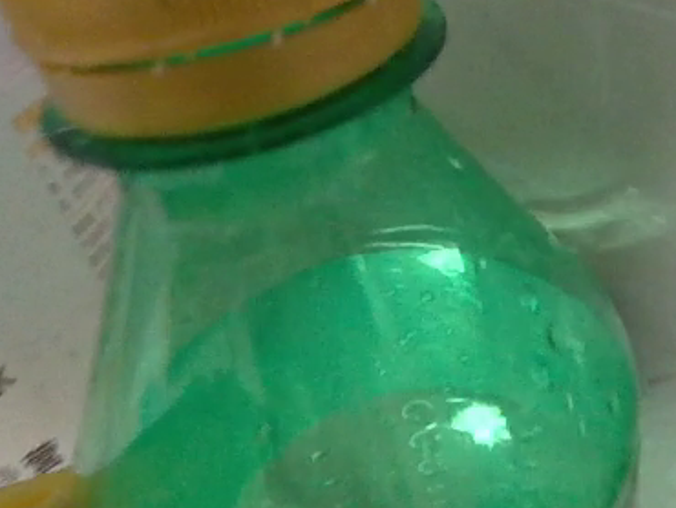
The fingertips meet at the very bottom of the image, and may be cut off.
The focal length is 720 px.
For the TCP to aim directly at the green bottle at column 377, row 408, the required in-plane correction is 1 cm left and 2 cm up.
